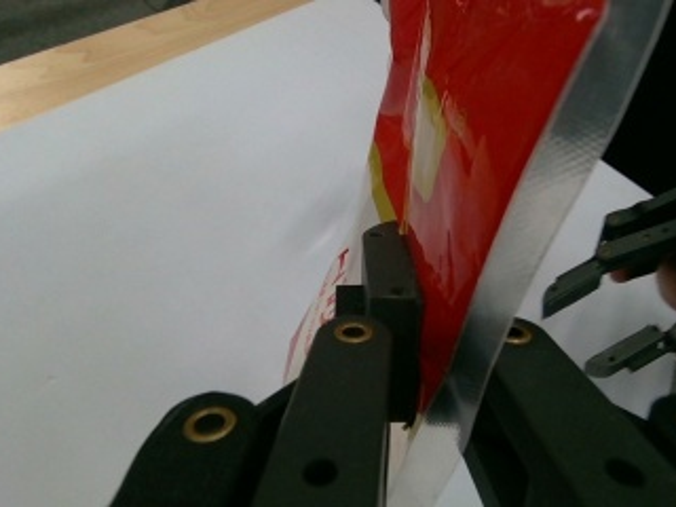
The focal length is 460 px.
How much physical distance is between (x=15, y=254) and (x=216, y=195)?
12.8cm

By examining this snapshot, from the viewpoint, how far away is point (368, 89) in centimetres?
46.0

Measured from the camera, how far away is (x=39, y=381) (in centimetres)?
24.7

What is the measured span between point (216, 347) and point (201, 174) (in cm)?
13.8

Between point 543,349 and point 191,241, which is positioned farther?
point 191,241

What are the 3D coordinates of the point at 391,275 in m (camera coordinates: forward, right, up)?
(0.089, 0.011, -0.004)

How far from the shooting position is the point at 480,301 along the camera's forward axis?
0.07m

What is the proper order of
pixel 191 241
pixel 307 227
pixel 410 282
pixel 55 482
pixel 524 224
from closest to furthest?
pixel 524 224 → pixel 410 282 → pixel 55 482 → pixel 191 241 → pixel 307 227

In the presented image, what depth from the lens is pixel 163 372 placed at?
0.27m

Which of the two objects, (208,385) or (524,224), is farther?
(208,385)

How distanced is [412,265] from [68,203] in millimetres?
290

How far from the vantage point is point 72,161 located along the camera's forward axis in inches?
12.76

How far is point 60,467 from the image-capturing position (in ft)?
0.76

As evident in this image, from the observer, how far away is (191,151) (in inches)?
14.12

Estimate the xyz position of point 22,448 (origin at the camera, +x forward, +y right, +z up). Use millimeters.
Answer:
(231, -155, -96)

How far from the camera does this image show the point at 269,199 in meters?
0.35

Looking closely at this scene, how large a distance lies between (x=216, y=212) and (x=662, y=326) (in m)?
0.40
